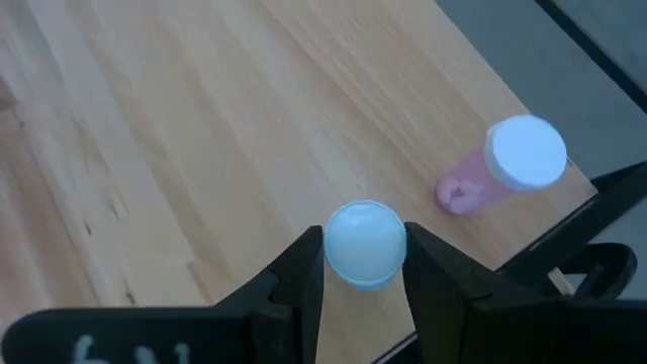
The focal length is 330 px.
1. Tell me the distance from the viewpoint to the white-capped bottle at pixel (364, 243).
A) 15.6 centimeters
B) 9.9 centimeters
B)
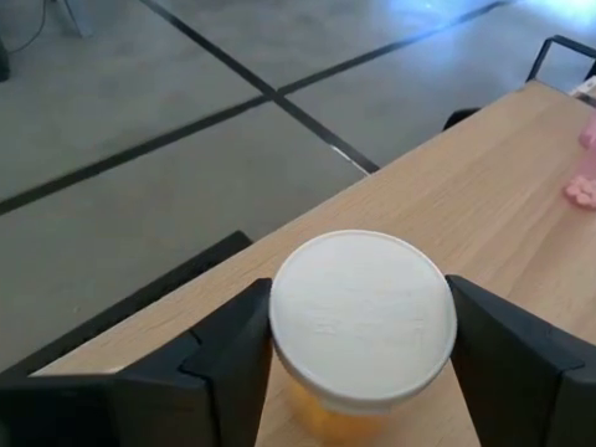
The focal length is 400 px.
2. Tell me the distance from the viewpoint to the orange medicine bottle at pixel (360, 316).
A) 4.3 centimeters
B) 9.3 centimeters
B)
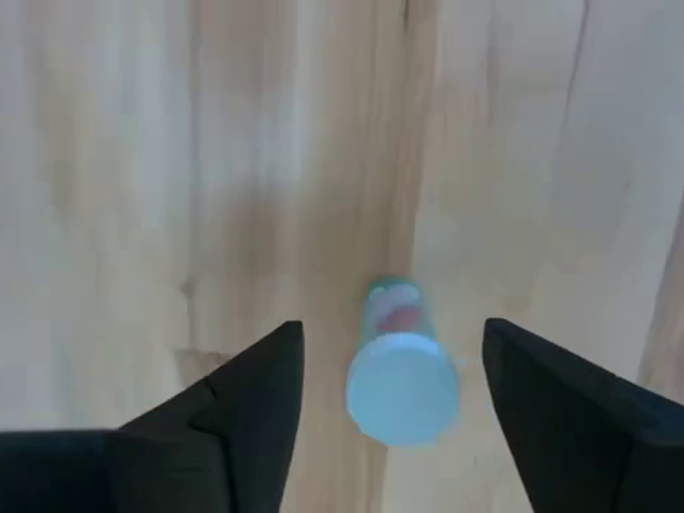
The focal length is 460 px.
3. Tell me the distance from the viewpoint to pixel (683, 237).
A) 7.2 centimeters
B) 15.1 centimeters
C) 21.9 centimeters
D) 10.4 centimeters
B)
